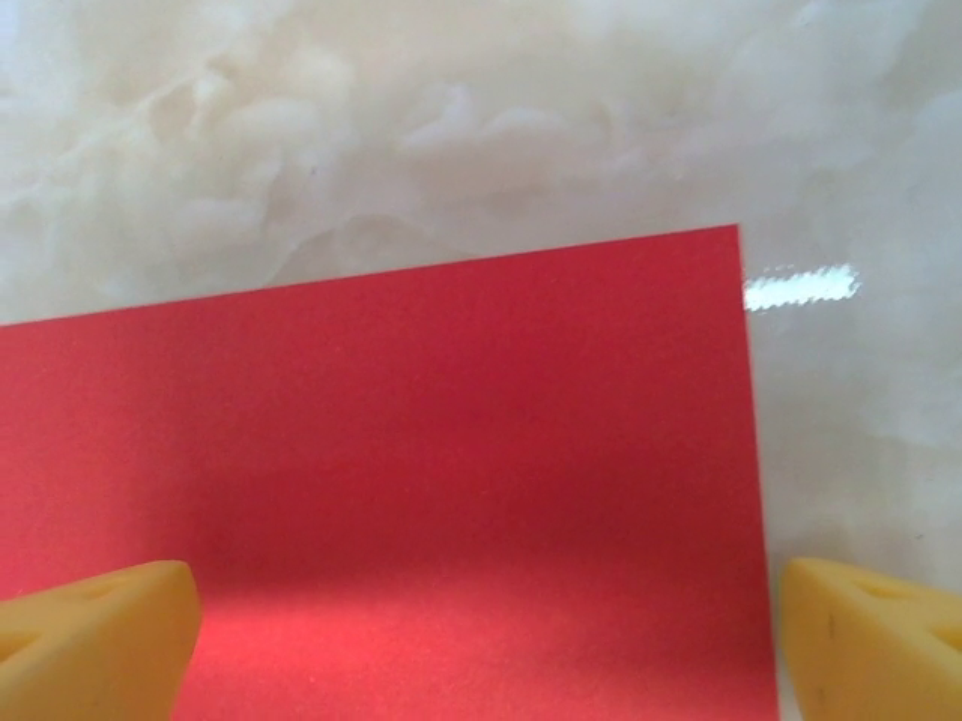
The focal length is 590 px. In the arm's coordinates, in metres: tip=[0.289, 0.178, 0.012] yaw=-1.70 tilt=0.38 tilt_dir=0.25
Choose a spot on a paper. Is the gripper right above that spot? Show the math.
Paper: pixel (451, 451)
Where the gripper would land: (489, 575)
Error right in the image: about -0.007 m
Error up in the image: about 0.020 m
Image right, in the arm's axes = (cos(yaw), sin(yaw)) = (cos(-1.70), sin(-1.70)) = (-0.129, -0.992)
Image up, in the arm's axes = (-sin(yaw), cos(yaw)) = (0.992, -0.129)
Move = error right * image right + error up * image up = -0.007 * (-0.129, -0.992) + 0.020 * (0.992, -0.129) = (0.021, 0.004) m
New position = tip + move = (0.289, 0.178) + (0.021, 0.004) = (0.310, 0.182) m
Distance to move = sqrt(0.021^2 + 0.004^2) = 0.021 m
Lined up (within 0.02 m)? 0.021 >= 0.02, so no
